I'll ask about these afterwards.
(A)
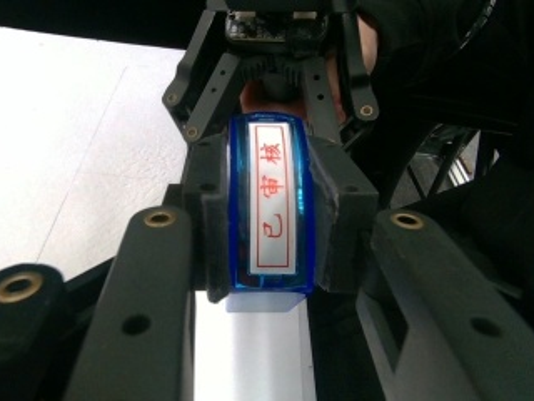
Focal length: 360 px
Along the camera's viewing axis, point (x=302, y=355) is 245 mm out.
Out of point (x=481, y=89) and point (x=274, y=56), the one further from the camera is point (x=481, y=89).
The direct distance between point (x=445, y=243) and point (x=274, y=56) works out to 136 mm.
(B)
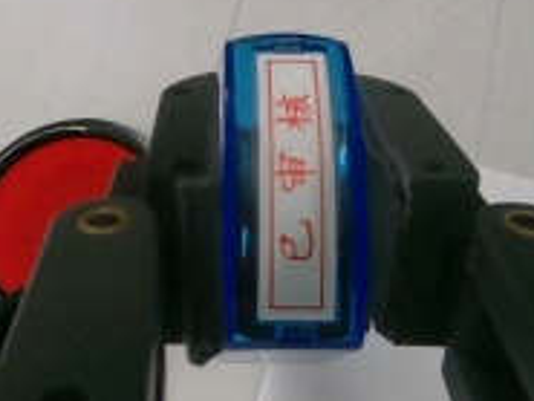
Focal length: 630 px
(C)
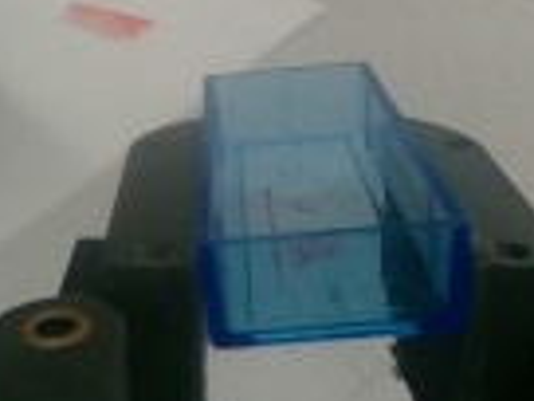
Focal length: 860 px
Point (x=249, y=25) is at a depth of 271 mm.
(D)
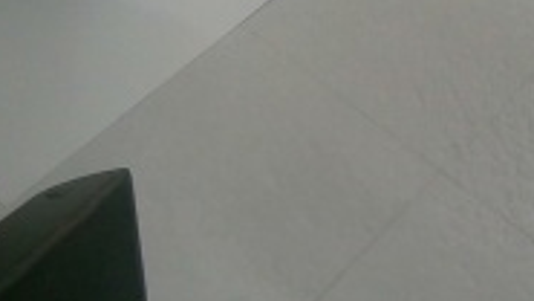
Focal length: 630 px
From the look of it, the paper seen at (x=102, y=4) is 263 mm from the camera.
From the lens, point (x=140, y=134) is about 225 mm away.
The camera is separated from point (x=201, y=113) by 224 mm.
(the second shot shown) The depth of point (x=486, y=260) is 78 mm.
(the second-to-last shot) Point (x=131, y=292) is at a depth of 77 mm.
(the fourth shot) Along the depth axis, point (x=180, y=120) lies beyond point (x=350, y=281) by 45 mm.
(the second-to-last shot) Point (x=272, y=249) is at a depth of 78 mm.
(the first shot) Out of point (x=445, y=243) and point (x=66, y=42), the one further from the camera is point (x=66, y=42).
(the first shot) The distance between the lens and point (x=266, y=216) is 97 mm.
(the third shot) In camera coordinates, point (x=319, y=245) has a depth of 78 mm.
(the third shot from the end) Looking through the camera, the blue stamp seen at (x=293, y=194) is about 98 mm away.
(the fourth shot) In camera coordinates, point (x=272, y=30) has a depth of 235 mm.
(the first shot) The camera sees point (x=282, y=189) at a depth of 99 mm.
